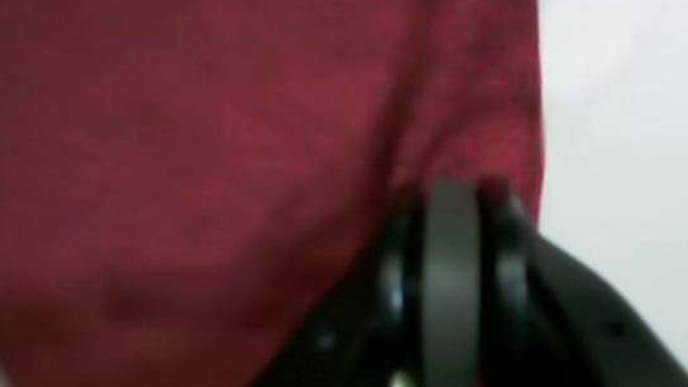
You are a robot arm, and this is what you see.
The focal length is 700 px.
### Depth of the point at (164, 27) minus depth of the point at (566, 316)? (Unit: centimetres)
4.8 cm.

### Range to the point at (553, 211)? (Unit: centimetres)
13.0 cm.

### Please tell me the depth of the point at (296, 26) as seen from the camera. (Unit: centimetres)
12.5 cm.

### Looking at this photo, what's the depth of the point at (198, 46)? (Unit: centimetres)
12.7 cm.

